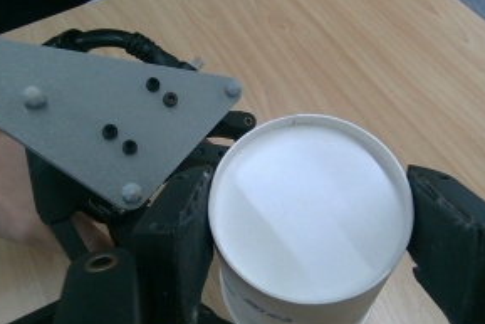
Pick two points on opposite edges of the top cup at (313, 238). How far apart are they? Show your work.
Physical span: about 4.7 cm
Edges: (211, 181), (386, 280)
Span in pixels = sqrt((386 - 211)^2 + (280 - 181)^2) = 201 px
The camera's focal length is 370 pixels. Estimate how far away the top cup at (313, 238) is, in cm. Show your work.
Distance = focal length * physical span / span in pixels = 370 * 4.7 / 201 = 8.7 cm
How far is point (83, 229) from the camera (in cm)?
17.3
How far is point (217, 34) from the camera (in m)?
0.415
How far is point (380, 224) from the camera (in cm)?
8.8
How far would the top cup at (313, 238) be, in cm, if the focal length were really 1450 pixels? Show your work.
Distance = focal length * physical span / span in pixels = 1450 * 4.7 / 201 = 33.9 cm
